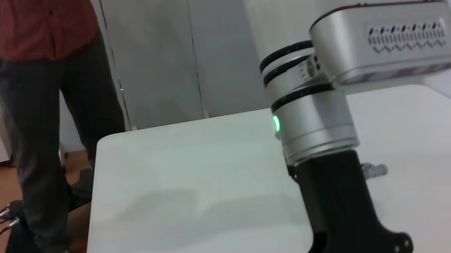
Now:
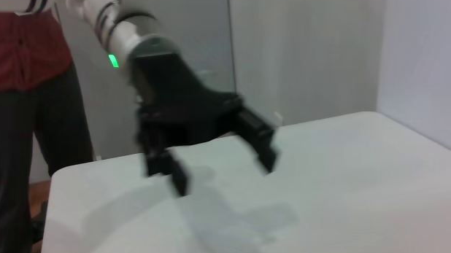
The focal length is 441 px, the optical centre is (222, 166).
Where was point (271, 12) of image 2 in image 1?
out of view
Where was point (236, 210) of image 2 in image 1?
[278, 184]
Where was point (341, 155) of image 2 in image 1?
[387, 131]
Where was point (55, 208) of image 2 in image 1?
[101, 176]
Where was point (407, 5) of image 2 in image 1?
out of view
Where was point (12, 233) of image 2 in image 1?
[53, 199]
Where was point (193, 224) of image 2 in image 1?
[235, 197]
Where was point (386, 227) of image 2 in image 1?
[434, 206]
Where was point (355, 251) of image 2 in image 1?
[401, 229]
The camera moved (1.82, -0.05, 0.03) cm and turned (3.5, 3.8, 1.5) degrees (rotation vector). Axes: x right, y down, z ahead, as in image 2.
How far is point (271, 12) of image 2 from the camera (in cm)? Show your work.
Same point in image 1: out of view, so can't triangulate
Depth: about 162.0 cm
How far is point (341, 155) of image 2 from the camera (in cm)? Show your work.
Same point in image 1: (387, 131)
Lens distortion: small
With the camera's turn undone = (387, 131) rotated by (-3.5, -3.8, -1.5) degrees = (353, 155)
Shift in x = 353 - 341 = 12 px
Pixels from centre = 353 - 222 = 131 px
Depth = (focal length * move right - pixels from centre * move ahead) / shift = (441 * 1.82 - 131 * 0.03) / 12 = (802.62 - 3.93) / 12 = 798.69 / 12 = 66.6 cm
